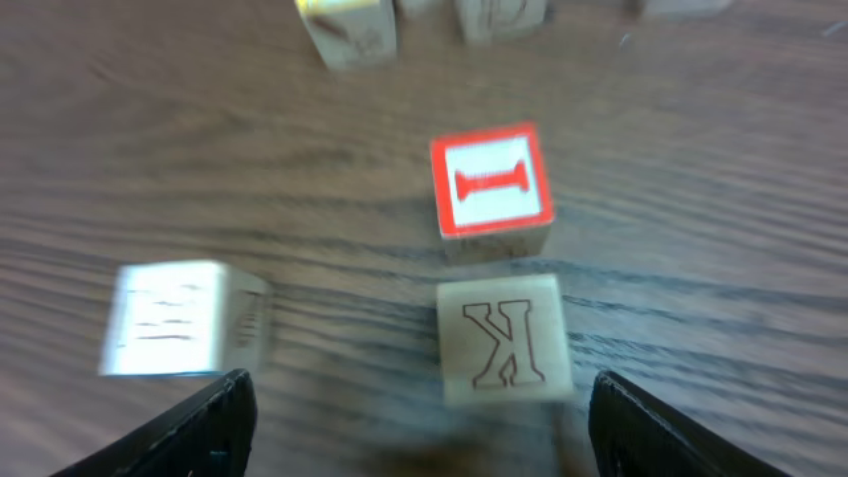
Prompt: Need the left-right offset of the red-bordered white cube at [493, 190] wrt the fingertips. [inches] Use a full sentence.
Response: Lining my fingers up with the red-bordered white cube at [493, 190] takes a sideways move of 0.8 inches right.

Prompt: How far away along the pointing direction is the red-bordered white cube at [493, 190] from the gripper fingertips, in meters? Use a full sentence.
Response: The gripper's remaining advance to be level with the red-bordered white cube at [493, 190] is 0.037 meters.

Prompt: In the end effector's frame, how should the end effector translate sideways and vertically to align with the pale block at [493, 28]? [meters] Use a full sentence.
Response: To center the pale block at [493, 28] on the tool axis, the gripper moves 0.027 meters right and 0.076 meters up.

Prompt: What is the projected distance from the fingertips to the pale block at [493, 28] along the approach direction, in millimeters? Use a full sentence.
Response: Along the tool axis, the pale block at [493, 28] sits beyond the tool tip by 106 millimeters.

